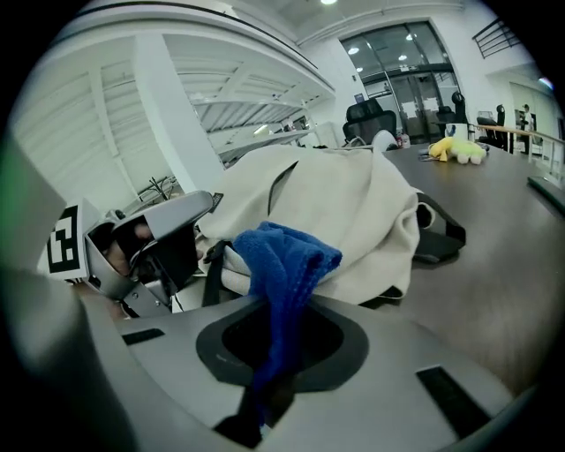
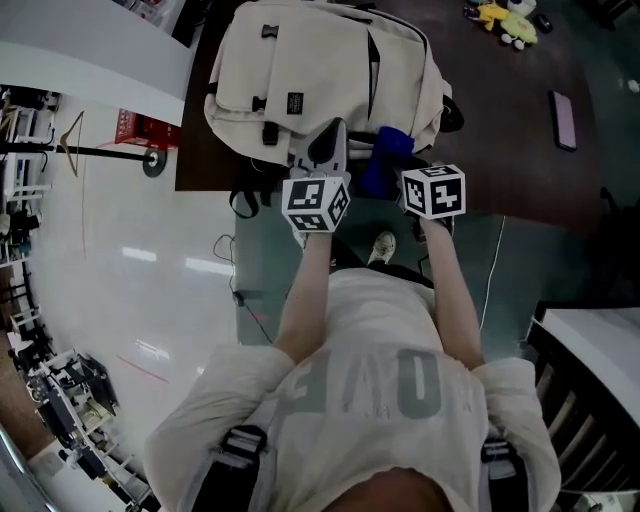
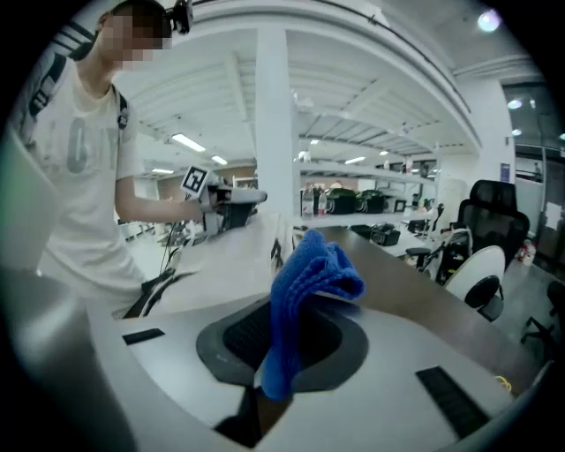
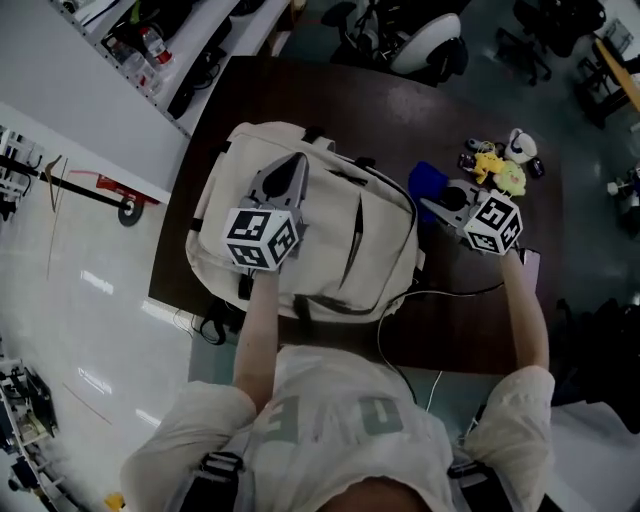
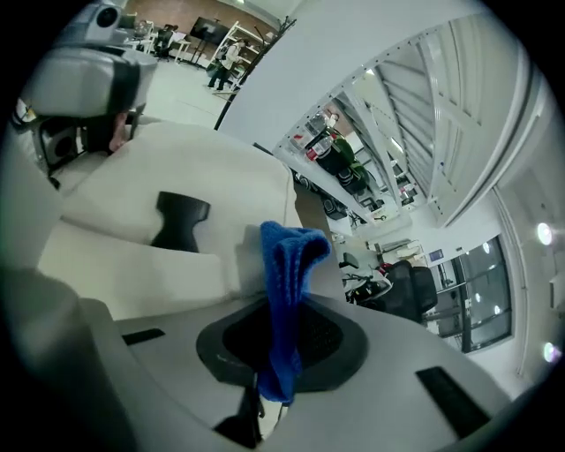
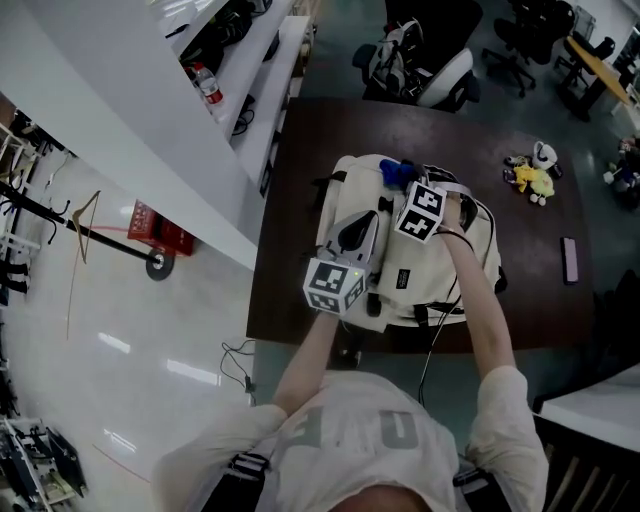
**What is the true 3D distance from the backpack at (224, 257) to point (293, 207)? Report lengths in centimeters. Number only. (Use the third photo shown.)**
66.7

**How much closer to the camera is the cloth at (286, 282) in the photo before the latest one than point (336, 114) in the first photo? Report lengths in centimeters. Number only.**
364.8

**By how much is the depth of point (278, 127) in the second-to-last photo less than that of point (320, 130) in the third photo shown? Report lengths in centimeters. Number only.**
73.7

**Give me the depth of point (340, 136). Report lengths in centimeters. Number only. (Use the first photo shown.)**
418.9

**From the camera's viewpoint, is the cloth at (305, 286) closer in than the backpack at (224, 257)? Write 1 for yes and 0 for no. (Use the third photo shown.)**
1

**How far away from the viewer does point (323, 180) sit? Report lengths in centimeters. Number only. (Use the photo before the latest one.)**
87.8

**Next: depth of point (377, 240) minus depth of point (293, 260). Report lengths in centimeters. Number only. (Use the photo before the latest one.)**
430.1

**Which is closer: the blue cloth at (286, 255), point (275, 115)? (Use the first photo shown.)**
blue cloth at (286, 255)

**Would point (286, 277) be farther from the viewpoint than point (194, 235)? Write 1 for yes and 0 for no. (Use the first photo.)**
0

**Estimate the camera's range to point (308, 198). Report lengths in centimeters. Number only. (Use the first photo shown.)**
16.1

